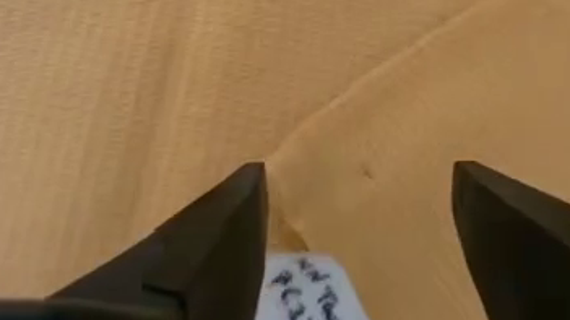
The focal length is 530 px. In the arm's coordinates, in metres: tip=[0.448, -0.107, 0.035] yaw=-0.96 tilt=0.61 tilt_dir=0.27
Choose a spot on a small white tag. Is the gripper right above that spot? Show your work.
Small white tag: pixel (306, 288)
Spot straight below the gripper: (313, 201)
Gap right in the picture ≈ -0.004 m
Gap up in the picture ≈ -0.023 m
Picture right, in the arm's axes = (cos(yaw), sin(yaw)) = (cos(-0.96), sin(-0.96)) = (0.574, -0.819)
Picture up, in the arm's axes = (-sin(yaw), cos(yaw)) = (0.819, 0.574)
Move = gap right * picture right + gap up * picture up = -0.004 * (0.574, -0.819) + (-0.023) * (0.819, 0.574) = (-0.021, -0.010) m
Target = tip + move = (0.448, -0.107) + (-0.021, -0.010) = (0.427, -0.117) m
Distance to move = sqrt((-0.021)^2 + (-0.010)^2) = 0.023 m
Lined up (within 0.02 m)? 0.023 >= 0.02, so no
